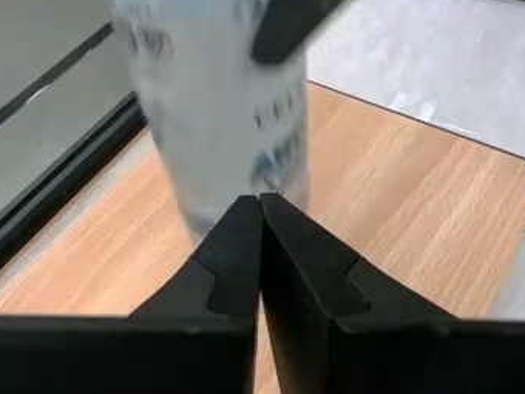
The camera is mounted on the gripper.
Is the can seen at (206, 45) found on the right side of the jaws from the camera's view? Return a boolean.
false
Is the board seen at (405, 207) found on the right side of the jaws from the camera's view? Return a boolean.
true
How far is it, along the gripper's heading, from the fingertips to the board seen at (405, 207)?
About 0.126 m along the axis.
The can seen at (206, 45): how far in front of the fingers, along the direction the hand points?
Around 0.034 m to go.
In the eye-in-hand camera, how far vertically is the can seen at (206, 45) from the gripper's approach line?
Roughly 0.031 m up.
